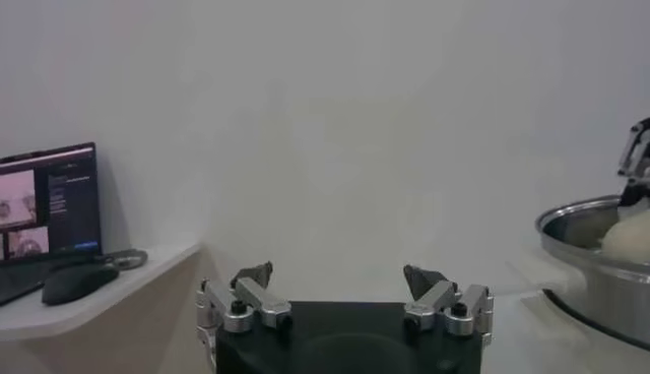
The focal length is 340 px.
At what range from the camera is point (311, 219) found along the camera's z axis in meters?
0.73

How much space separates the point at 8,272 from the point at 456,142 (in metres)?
0.96

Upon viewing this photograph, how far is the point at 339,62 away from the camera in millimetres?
687

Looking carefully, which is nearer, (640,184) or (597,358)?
(597,358)

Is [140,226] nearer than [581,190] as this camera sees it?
No

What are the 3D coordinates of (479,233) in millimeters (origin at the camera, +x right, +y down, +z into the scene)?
(319, 84, 687)

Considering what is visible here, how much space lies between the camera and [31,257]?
740 mm

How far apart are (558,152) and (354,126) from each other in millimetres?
401

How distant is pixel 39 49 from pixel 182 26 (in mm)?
354

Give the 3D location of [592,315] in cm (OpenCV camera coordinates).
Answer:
(25.1, 11.5, 31.2)

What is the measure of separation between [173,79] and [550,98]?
2.563 feet

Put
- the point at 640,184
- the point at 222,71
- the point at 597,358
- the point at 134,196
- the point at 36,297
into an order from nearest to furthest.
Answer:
1. the point at 597,358
2. the point at 640,184
3. the point at 36,297
4. the point at 222,71
5. the point at 134,196

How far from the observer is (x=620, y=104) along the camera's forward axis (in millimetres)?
626

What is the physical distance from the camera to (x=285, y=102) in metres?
0.71

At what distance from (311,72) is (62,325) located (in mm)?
585

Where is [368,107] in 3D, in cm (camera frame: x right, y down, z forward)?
(8.8, -17.5, 68.9)

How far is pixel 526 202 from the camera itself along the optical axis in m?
0.67

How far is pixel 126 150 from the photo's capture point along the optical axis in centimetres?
76.8

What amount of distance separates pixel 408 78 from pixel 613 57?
37.7 centimetres

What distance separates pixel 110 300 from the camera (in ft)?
1.59

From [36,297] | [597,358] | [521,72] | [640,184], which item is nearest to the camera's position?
[597,358]

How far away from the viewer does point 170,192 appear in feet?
2.51
